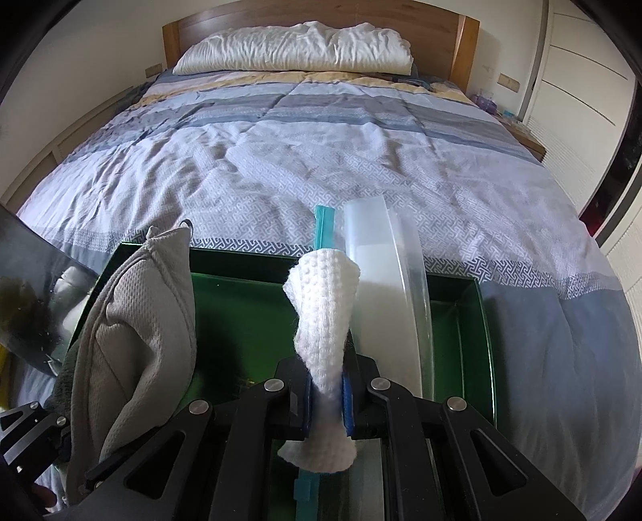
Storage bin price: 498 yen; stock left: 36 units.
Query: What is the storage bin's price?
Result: 498 yen
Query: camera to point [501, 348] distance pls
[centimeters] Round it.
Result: About 15 cm
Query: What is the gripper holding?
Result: A white textured cloth
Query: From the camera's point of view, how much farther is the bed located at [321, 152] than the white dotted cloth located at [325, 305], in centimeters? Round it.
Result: About 20 cm
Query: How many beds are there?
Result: There is one bed.
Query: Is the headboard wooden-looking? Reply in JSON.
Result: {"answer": "yes"}
